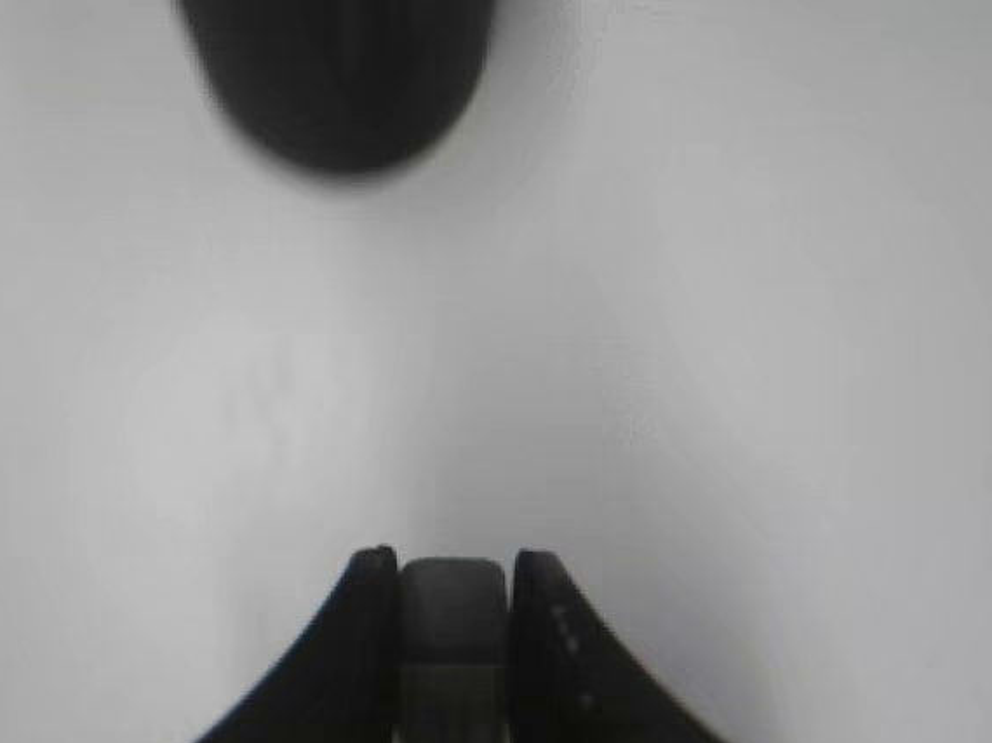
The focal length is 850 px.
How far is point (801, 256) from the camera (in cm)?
22.7
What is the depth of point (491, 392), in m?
0.22
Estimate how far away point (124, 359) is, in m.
0.22
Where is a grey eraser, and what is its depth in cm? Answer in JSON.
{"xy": [453, 635], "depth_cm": 10.8}
